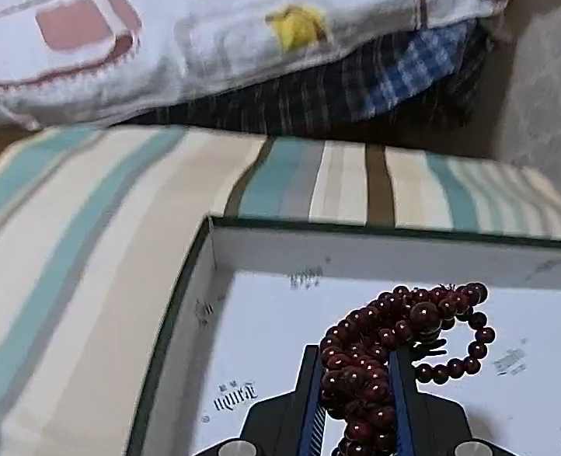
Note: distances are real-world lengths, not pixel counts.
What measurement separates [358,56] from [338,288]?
53.7 cm

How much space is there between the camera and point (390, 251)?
22.8 centimetres

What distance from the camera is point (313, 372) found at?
4.13 inches

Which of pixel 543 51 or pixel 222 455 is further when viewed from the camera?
pixel 543 51

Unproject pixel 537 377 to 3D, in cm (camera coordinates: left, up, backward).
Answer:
(-11.7, -7.0, -19.0)

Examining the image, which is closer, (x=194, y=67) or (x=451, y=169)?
(x=451, y=169)

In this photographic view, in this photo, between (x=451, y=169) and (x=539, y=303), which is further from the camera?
(x=451, y=169)

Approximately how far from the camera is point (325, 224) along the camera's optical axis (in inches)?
8.98

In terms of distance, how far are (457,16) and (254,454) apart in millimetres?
819

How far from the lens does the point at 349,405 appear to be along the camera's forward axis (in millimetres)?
105

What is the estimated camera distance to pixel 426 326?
124 millimetres

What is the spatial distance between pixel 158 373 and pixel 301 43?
530 millimetres

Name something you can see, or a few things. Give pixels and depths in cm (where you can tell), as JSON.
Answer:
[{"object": "dark red bead bracelet", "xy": [397, 342]}, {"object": "patterned quilt", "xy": [47, 39], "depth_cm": 49.5}]

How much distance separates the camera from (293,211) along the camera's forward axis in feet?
0.898

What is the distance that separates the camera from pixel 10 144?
1.212 ft

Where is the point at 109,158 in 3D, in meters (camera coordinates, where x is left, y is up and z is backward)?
(0.130, 0.052, -0.342)

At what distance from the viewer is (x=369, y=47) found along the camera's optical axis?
0.683 meters

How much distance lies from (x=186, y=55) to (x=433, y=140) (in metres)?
0.722
